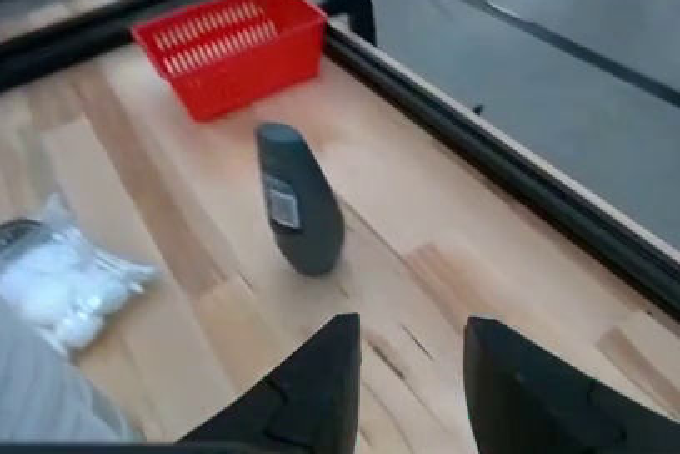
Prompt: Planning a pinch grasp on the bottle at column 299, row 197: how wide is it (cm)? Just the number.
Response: 3.9

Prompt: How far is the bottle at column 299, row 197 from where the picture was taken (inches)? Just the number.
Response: 11.8

